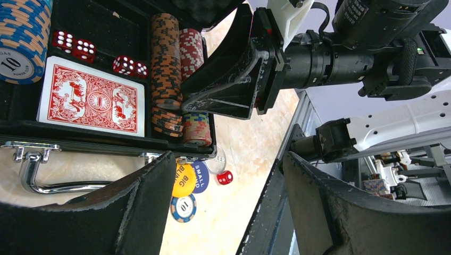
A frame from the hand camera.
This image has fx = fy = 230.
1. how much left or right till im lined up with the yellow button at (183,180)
I'd say 5.9 cm left.
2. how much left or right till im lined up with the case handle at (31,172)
I'd say 15.1 cm left.
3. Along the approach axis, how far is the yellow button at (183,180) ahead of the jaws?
Estimated 5.7 cm.
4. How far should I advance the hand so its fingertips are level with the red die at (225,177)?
About 8.6 cm, forward only.
